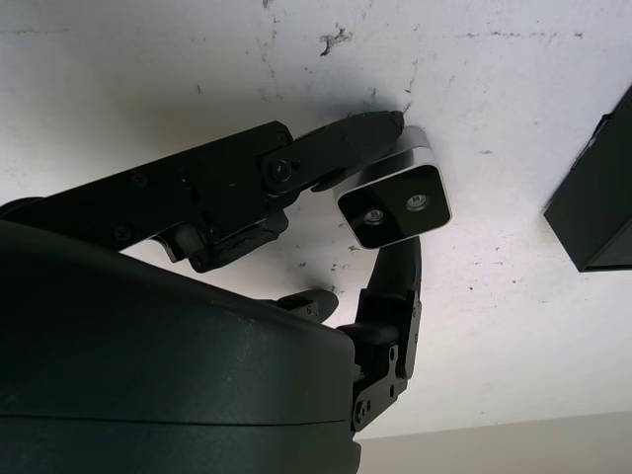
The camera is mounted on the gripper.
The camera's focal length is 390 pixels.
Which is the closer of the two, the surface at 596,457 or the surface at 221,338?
the surface at 221,338
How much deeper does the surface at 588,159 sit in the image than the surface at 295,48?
0.039 meters
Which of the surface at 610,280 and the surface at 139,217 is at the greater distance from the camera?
the surface at 610,280
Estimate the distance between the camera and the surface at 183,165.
0.082 meters
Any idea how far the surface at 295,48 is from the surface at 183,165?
0.064 meters
